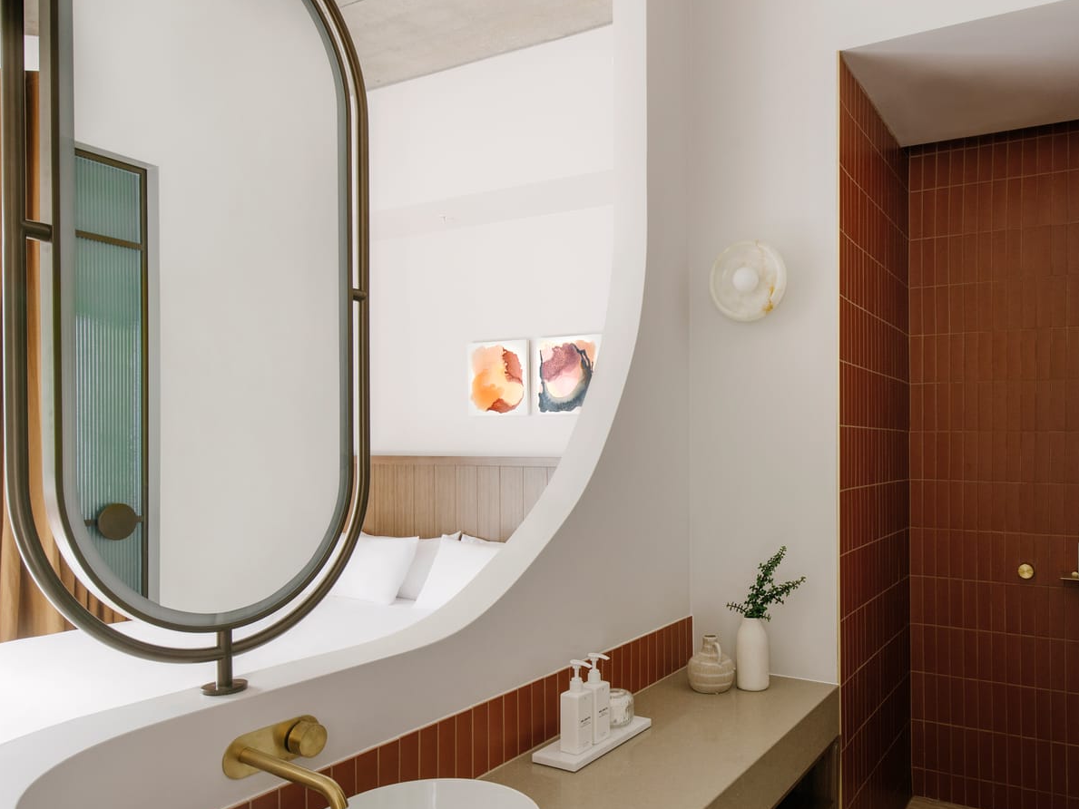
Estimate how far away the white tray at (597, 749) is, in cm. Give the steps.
Endpoints: (532, 761), (651, 723)
Physical span: about 26.3 cm
Apparent span = sqrt((651 - 532)^2 + (761 - 723)^2) = 125 px
Focal length: about 880 px
Depth = focal length * physical span / apparent span = 880 * 26.3 / 125 = 185.2 cm
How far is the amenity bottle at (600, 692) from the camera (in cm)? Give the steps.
Endpoints: (596, 652), (602, 740)
Physical span: about 19.8 cm
Apparent span = sqrt((602 - 596)^2 + (740 - 652)^2) = 88 px
Depth = focal length * physical span / apparent span = 880 * 19.8 / 88 = 198.0 cm
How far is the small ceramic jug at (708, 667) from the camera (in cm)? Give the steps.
Endpoints: (711, 634), (711, 694)
Physical span: about 15.9 cm
Apparent span = 694 - 634 = 60 px
Depth = focal length * physical span / apparent span = 880 * 15.9 / 60 = 233.2 cm
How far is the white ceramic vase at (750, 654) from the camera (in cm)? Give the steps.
Endpoints: (751, 617), (753, 691)
Physical span: about 19.7 cm
Apparent span = sqrt((753 - 751)^2 + (691 - 617)^2) = 74 px
Depth = focal length * physical span / apparent span = 880 * 19.7 / 74 = 234.3 cm
